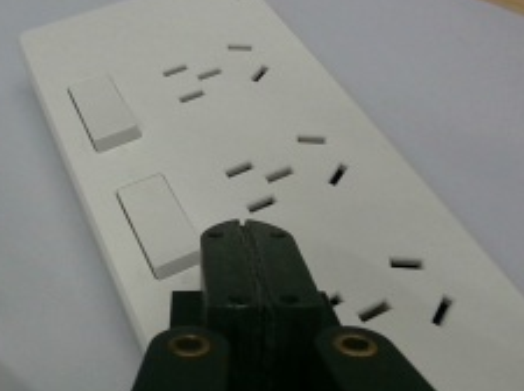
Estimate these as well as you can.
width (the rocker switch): 1.4 cm
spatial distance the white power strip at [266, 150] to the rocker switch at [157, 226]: 3.8 cm
